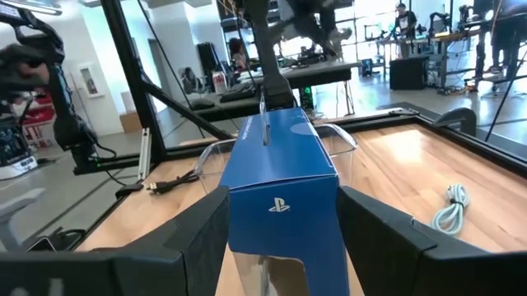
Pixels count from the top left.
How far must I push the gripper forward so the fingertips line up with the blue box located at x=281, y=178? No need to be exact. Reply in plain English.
In the pointing direction, the distance still to close between the jaws and the blue box located at x=281, y=178 is 26 mm.
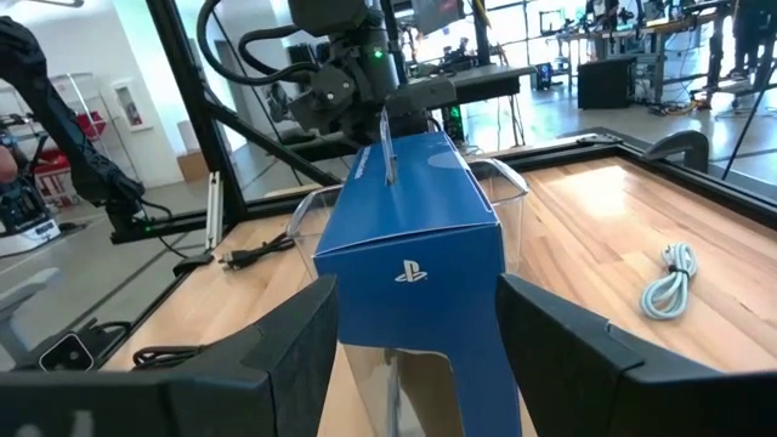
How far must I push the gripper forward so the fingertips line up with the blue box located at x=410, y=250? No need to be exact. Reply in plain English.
In the pointing direction, the distance still to close between the jaws and the blue box located at x=410, y=250 is 23 mm.
